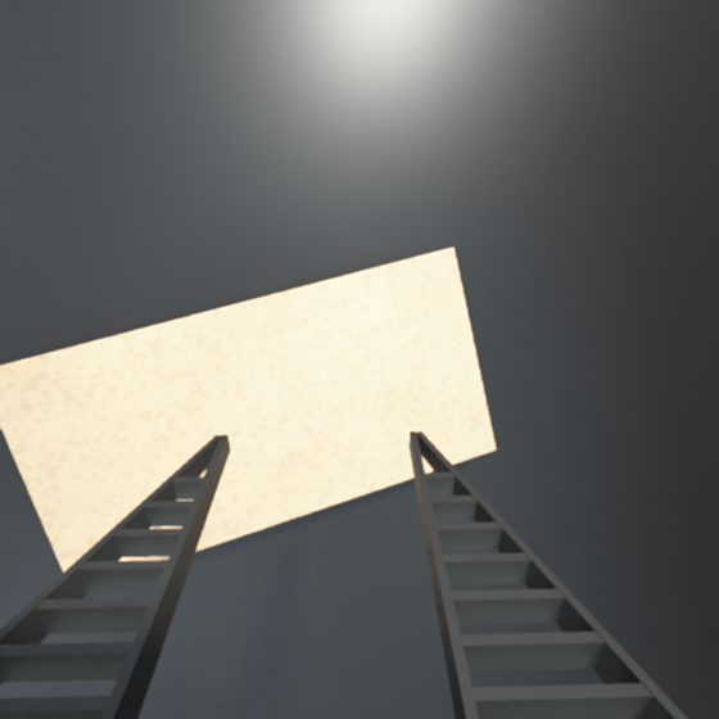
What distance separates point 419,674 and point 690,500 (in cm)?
19.9

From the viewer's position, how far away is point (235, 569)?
23.3cm

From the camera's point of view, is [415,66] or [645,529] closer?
[415,66]

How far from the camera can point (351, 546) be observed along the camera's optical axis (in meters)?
0.243

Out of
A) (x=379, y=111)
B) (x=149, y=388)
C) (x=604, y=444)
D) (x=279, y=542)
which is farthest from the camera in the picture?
(x=604, y=444)

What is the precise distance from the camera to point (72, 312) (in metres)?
0.201

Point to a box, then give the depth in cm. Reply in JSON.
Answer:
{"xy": [262, 383], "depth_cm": 19.7}

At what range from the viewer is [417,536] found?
0.250m

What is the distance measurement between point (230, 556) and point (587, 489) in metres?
0.207

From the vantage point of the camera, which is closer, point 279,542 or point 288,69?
point 288,69

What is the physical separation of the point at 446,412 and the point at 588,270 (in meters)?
0.117

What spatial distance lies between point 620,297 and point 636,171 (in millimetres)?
68

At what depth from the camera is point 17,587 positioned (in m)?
0.213

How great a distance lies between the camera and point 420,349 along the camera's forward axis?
0.209m

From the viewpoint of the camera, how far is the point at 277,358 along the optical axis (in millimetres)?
197

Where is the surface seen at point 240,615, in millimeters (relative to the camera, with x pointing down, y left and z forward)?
(135, 63, 237)

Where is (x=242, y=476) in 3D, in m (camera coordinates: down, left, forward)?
(0.053, 0.053, 0.201)

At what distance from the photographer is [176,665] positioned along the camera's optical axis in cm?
23.4
